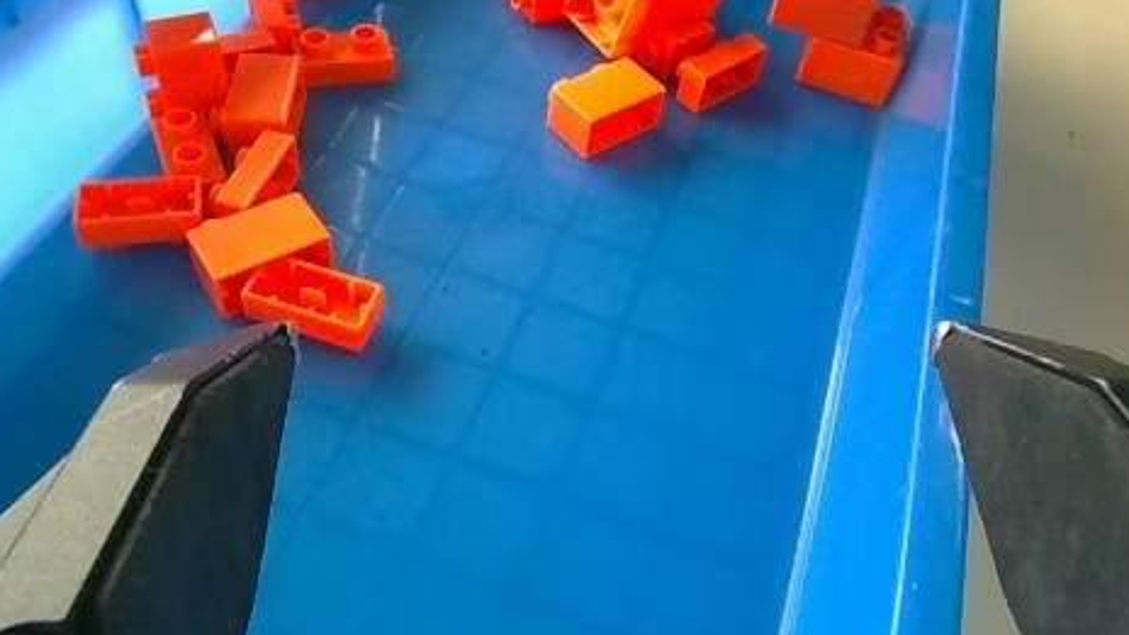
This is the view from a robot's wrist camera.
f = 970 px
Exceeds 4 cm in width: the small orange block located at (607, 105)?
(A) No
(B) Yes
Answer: (A)
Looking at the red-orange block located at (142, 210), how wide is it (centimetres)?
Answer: 1.6 cm
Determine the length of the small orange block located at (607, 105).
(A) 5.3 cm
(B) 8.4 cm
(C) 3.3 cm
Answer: (C)
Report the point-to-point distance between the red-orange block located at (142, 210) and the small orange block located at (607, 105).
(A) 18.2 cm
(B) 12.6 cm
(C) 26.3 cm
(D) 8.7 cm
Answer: (B)
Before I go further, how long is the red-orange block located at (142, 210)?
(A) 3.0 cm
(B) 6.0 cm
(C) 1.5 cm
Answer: (A)
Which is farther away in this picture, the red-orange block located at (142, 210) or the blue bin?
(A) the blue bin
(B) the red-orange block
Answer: (B)
